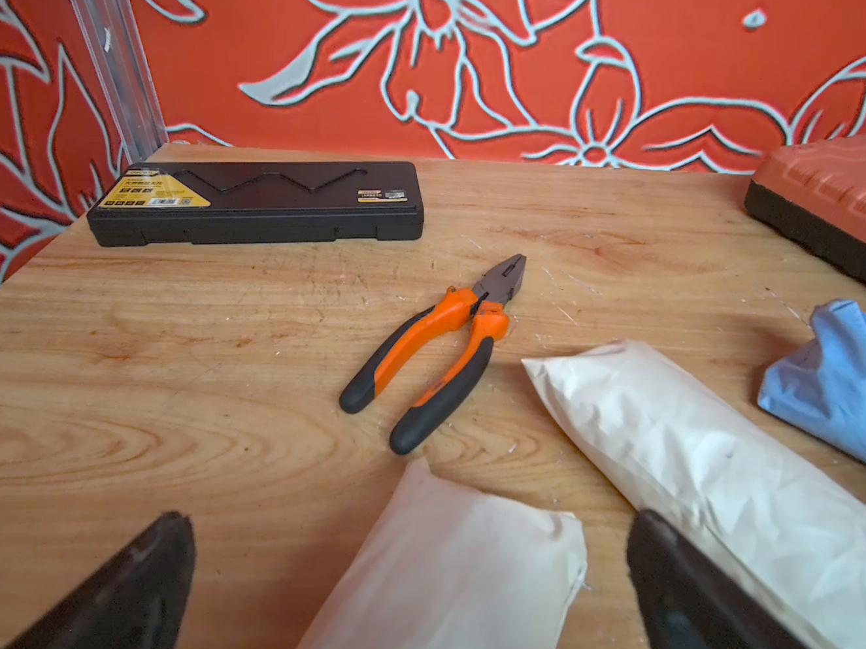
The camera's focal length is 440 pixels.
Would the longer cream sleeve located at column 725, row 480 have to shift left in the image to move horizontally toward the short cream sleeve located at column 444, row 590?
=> yes
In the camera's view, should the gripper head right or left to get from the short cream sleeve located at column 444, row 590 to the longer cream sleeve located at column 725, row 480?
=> right
